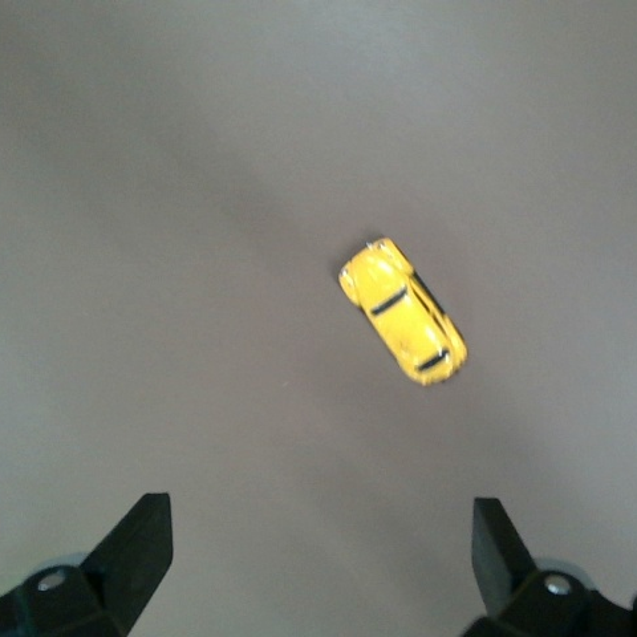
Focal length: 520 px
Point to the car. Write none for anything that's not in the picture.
(402, 311)
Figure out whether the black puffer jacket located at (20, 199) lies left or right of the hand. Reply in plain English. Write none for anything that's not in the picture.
none
